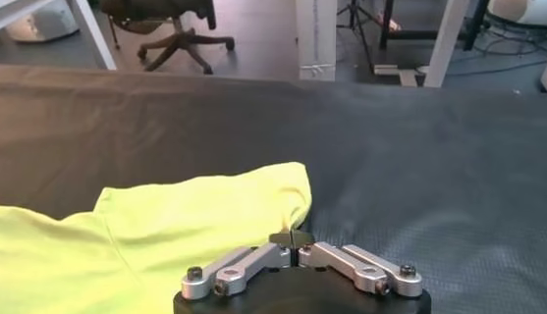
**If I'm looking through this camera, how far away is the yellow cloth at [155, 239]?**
Approximately 0.246 m.

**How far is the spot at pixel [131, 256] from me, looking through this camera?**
Approximately 0.243 m.

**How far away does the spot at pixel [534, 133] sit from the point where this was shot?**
Approximately 0.286 m.

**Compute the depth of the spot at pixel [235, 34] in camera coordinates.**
Approximately 2.310 m.

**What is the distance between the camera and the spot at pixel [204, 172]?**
Approximately 0.285 m.

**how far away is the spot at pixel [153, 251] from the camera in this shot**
Approximately 0.243 m.

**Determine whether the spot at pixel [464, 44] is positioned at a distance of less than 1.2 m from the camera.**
No.

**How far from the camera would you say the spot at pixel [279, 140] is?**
Approximately 0.306 m.

